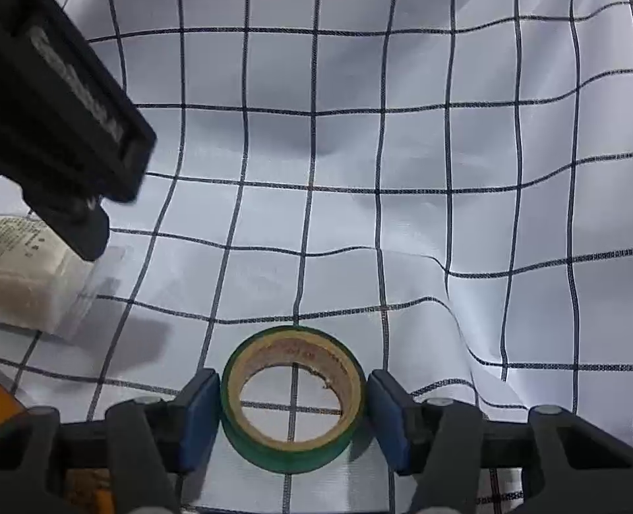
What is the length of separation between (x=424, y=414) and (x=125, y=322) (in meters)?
0.14

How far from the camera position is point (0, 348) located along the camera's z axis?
16.6cm

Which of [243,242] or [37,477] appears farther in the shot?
[243,242]

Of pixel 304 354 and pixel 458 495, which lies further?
pixel 304 354

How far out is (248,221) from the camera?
9.50 inches

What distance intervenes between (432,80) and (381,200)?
0.07 metres

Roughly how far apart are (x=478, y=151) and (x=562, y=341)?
9.7 centimetres

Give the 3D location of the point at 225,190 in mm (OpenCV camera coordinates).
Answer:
(-47, -34, 250)

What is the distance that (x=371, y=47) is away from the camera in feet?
0.72

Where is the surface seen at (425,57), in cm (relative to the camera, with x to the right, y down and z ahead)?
(5.3, -9.6, 21.9)

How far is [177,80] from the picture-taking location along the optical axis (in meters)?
0.24

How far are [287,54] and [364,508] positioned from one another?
199 mm

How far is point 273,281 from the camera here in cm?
21.7

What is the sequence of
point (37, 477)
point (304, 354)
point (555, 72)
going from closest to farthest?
point (37, 477), point (304, 354), point (555, 72)

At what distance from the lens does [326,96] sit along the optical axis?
23.4 cm

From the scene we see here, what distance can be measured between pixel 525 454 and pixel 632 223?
4.47 inches

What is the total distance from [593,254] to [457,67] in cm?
10.9

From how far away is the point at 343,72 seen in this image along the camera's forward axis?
22.7 cm

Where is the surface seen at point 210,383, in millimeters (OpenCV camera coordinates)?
(-28, 34, 125)

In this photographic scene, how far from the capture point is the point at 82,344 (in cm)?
17.7

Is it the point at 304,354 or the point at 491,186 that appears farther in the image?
the point at 491,186

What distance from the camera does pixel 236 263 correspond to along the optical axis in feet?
0.73

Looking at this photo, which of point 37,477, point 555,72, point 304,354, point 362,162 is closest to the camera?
point 37,477
